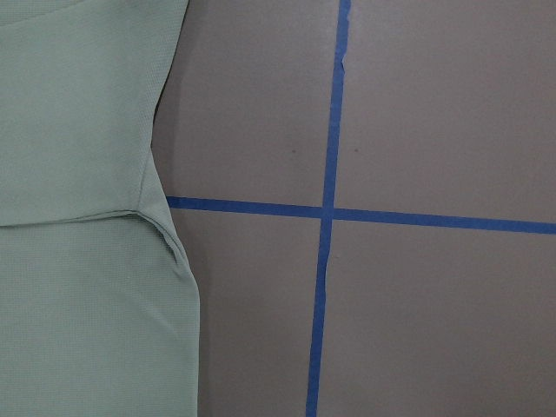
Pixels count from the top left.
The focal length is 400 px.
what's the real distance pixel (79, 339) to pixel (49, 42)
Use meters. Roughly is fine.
approx. 0.26 m
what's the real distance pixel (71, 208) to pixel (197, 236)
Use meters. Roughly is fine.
approx. 0.11 m
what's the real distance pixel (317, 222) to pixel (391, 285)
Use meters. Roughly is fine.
approx. 0.09 m
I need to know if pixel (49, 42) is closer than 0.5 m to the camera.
yep
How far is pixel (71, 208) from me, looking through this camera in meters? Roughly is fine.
approx. 0.34 m
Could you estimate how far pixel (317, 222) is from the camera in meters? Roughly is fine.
approx. 0.35 m
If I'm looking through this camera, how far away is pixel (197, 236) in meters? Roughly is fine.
approx. 0.35 m
